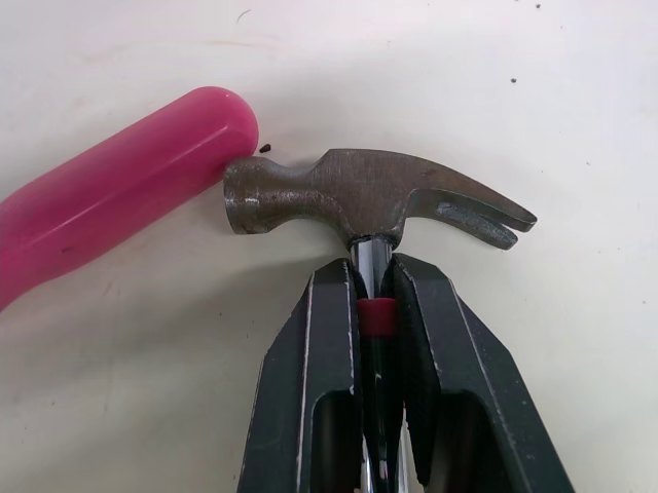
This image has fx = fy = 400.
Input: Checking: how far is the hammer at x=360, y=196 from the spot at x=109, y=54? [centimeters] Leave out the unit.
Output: 10.4
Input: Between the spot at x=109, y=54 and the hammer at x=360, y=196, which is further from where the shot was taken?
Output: spot at x=109, y=54
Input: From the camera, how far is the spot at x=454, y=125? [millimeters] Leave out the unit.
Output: 122
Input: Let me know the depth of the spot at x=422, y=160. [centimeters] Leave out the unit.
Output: 10.4
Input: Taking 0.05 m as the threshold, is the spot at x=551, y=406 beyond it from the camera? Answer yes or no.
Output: Yes.
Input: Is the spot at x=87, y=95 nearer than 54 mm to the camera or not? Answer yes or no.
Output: No.
